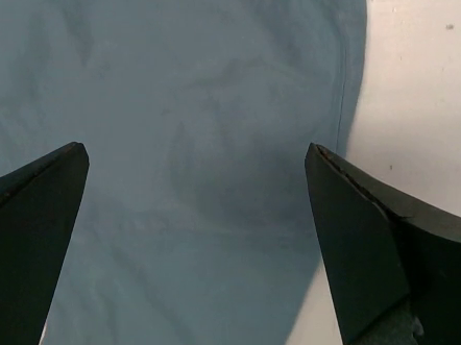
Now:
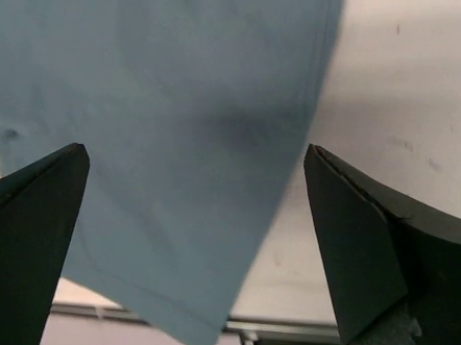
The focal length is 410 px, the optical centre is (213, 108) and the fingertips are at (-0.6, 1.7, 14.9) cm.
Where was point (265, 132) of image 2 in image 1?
[289, 244]
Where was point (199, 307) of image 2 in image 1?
out of view
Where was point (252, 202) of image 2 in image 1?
[277, 296]
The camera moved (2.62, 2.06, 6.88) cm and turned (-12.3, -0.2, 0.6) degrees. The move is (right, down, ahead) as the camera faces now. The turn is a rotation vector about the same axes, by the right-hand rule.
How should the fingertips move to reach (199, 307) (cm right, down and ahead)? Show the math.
In image 1: out of view, so can't triangulate
Depth ≈ 31.3 cm
Right of the camera = (x − centre x) × depth ÷ focal length = (199 − 213) × 31.3 ÷ 410 = -1.1 cm
Down from the camera = (y − centre y) × depth ÷ focal length = (307 − 108) × 31.3 ÷ 410 = 15.2 cm
Offset = (right, down, depth) − fingertips = (-1.1, 15.2, 31.3) − (-0.6, 1.7, 14.9) = (-0.5, 13.5, 16.4) cm
Between the fingers? no
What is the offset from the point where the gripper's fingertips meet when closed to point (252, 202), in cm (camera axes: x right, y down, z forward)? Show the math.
In image 1: (277, 296)
Lens distortion: small
Without the rotation = (277, 296) rotated by (12.3, 0.2, -0.6) degrees = (275, 197)
Shift in x = 275 − 252 = 23 px
Pixels from centre = 275 − 213 = 62 px
Depth = (focal length × move right − pixels from centre × move ahead) ÷ shift = (410 × 2.62 − 62 × 6.88) ÷ 23 = (1074.2 − 426.56) ÷ 23 = 647.64 ÷ 23 = 28.2 cm
Right of the camera = (x − centre x) × depth ÷ focal length = (252 − 213) × 28.2 ÷ 410 = 2.7 cm
Down from the camera = (y − centre y) × depth ÷ focal length = (202 − 108) × 28.2 ÷ 410 = 6.5 cm
Offset = (right, down, depth) − fingertips = (2.7, 6.5, 28.2) − (-0.6, 1.7, 14.9) = (3.3, 4.8, 13.3) cm
Between the fingers? no
